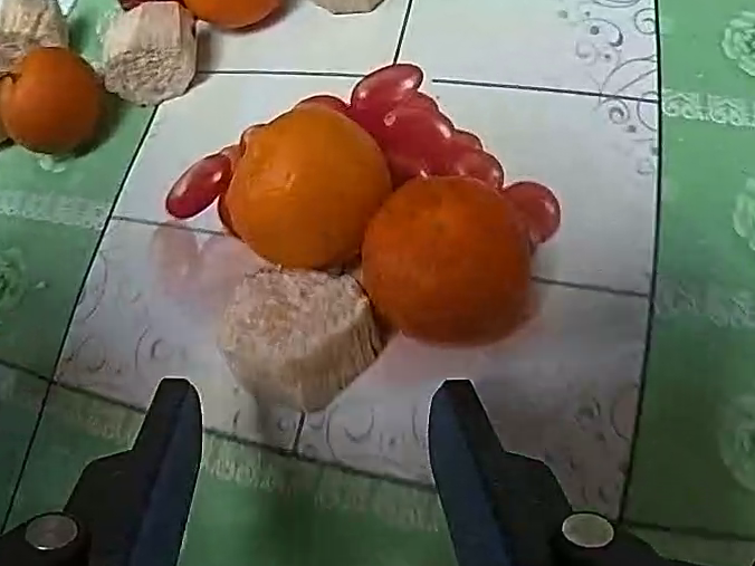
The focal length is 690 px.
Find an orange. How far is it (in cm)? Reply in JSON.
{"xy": [446, 257], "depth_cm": 12.1}
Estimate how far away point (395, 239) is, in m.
0.13
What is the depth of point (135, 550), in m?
0.08
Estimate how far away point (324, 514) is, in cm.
13.1
